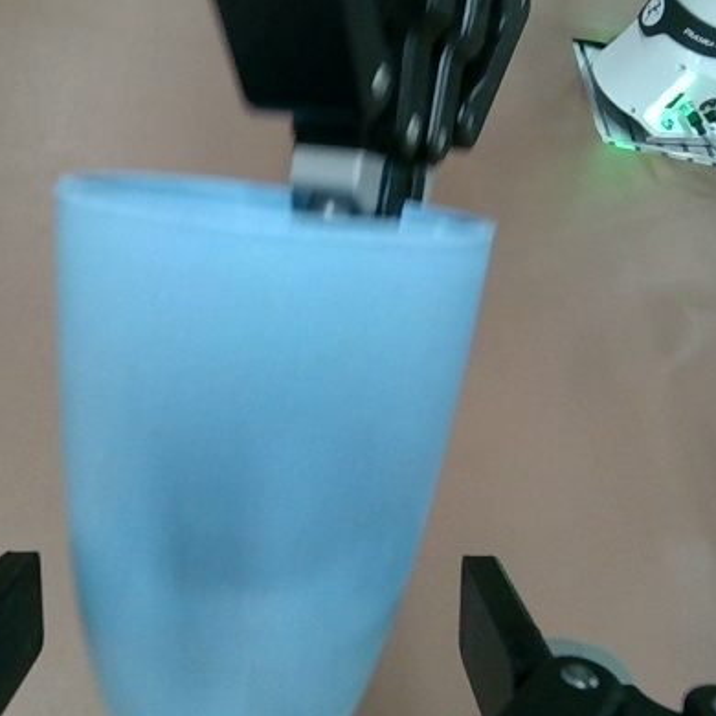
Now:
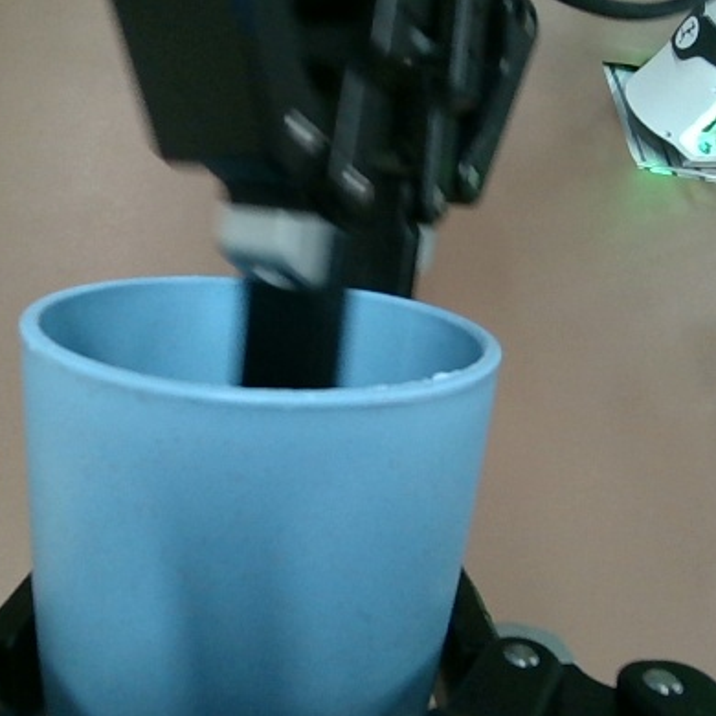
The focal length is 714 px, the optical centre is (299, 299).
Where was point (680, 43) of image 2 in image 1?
[646, 20]
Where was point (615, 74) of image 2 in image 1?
[584, 50]
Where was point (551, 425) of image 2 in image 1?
[514, 385]
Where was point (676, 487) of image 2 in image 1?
[631, 445]
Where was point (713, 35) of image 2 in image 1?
[678, 13]
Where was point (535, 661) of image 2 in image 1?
on the gripper
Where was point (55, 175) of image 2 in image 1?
[30, 132]
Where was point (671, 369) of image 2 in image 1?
[629, 335]
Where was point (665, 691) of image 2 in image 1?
on the gripper
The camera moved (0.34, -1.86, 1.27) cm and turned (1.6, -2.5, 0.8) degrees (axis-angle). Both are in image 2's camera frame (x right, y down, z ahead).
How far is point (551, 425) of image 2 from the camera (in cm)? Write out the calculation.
In image 1: (514, 385)
Lens distortion: small
Corrected for the turn = (514, 385) rotated by (-1.6, 2.5, -0.8) degrees = (551, 403)
Parallax in y = 403 − 425 = -22 px
Pixels from centre = 403 − 299 = 104 px
Depth = (focal length × move down − pixels from centre × move ahead) ÷ parallax = (714 × (-1.86) − 104 × 1.27) ÷ (-22) = (-1328.04 − 132.08) ÷ (-22) = -1460.12 ÷ (-22) = 66.4 cm
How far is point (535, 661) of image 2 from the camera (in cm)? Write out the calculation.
In image 1: it moves with the camera, so can't triangulate
Depth by eye ≈ 10.7 cm
